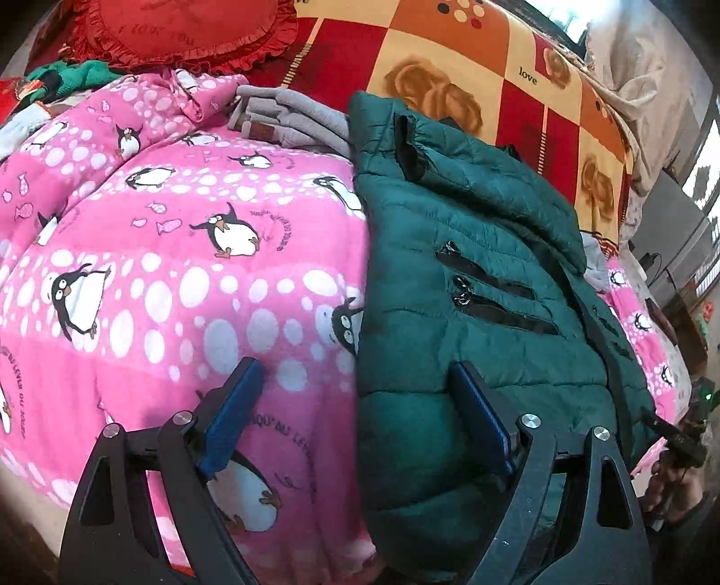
How far is the pink penguin blanket seen at (180, 270) from where the picture was taken? Give it in centimetres. Answer in JSON.
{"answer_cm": 13.2}

How far is the green quilted jacket seen at (472, 288) from where the picture was taken? Give it in centimetres. Answer in JSON.
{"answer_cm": 16.4}

How far is the spot at (125, 207) from where the picture was taken? Give it in centimetres. Answer in JSON.
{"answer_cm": 15.1}

